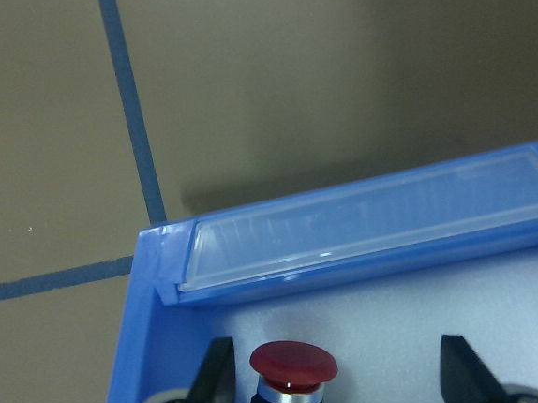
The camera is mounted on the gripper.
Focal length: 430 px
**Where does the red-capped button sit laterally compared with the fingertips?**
1.5 cm left

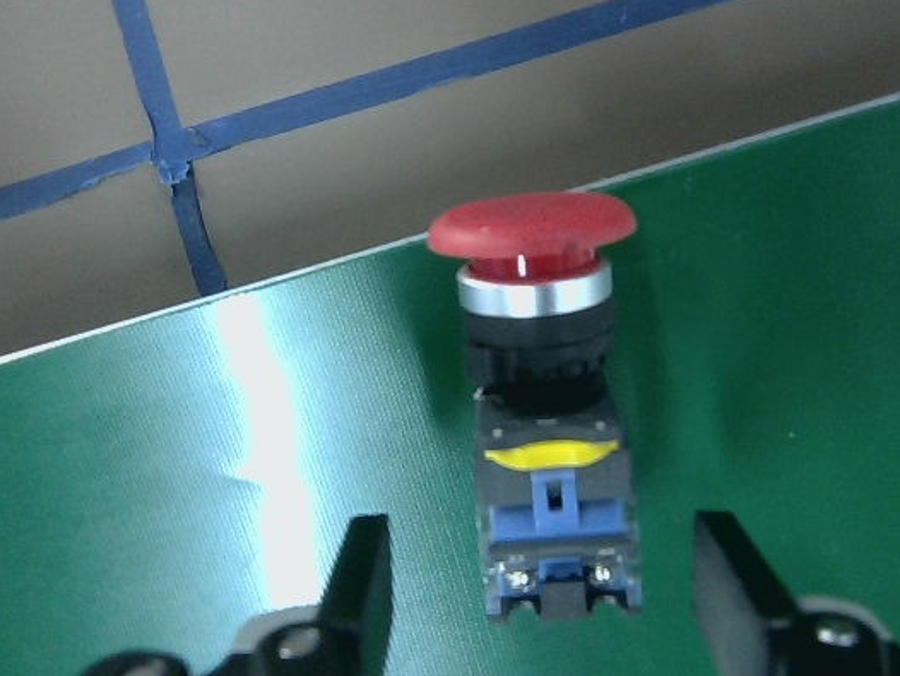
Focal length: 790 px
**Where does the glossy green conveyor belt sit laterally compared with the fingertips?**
8.8 cm left

